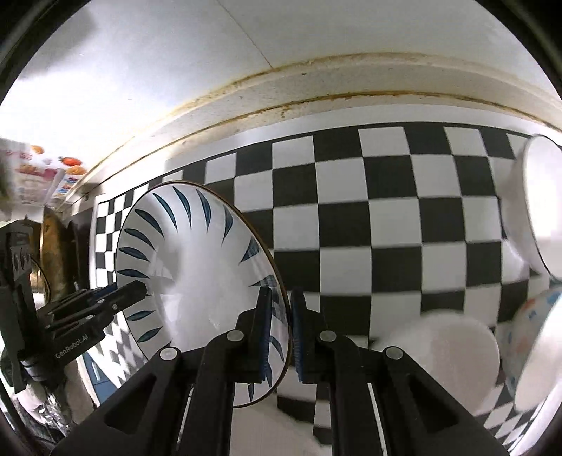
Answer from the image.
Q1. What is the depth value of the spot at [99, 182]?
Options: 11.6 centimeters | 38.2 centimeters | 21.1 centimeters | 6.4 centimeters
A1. 38.2 centimeters

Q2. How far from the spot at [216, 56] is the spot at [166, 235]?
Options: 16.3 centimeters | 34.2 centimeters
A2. 16.3 centimeters

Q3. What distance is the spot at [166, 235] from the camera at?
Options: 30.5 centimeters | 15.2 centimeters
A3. 15.2 centimeters

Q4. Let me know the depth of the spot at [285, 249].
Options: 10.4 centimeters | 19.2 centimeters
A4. 19.2 centimeters

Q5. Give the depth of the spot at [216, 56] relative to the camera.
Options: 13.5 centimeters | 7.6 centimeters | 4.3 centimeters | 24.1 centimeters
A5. 13.5 centimeters

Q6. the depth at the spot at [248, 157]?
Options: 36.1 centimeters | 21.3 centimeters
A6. 21.3 centimeters

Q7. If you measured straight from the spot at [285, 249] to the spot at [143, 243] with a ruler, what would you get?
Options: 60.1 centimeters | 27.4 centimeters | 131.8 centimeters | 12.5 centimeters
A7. 12.5 centimeters

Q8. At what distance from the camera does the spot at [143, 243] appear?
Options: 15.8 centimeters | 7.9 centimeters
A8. 15.8 centimeters

